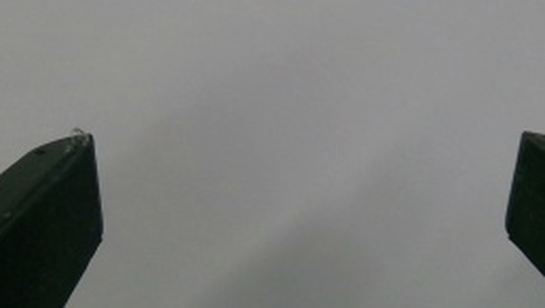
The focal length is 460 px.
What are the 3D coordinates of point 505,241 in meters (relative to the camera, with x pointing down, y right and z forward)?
(0.025, 0.068, 0.138)

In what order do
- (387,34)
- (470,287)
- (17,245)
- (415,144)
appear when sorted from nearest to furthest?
1. (17,245)
2. (470,287)
3. (415,144)
4. (387,34)

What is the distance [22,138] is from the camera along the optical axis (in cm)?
18.7

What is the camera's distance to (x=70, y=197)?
0.267ft

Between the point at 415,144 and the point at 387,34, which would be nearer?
the point at 415,144

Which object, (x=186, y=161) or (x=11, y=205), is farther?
(x=186, y=161)

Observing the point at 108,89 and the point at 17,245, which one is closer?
the point at 17,245

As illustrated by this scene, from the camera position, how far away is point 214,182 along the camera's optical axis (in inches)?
6.42

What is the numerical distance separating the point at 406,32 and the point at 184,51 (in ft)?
0.305

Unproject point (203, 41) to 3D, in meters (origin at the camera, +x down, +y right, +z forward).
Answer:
(-0.050, -0.030, 0.198)

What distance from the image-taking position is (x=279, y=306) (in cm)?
13.9

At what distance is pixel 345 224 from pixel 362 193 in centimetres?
1.2

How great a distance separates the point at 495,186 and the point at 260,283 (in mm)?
79

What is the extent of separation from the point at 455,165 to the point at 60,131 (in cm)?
15.1

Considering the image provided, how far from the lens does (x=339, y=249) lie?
14.4cm

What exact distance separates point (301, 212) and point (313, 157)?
0.82 inches

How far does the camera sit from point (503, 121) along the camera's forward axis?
0.515 ft

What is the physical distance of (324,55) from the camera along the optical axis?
18.3 cm

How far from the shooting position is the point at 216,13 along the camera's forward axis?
20.6 centimetres

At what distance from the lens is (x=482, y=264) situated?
136 millimetres

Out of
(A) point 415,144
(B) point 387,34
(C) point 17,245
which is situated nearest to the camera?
(C) point 17,245

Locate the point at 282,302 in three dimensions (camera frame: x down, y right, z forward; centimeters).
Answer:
(4.4, 0.3, 13.9)

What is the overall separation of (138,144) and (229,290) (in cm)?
6.8
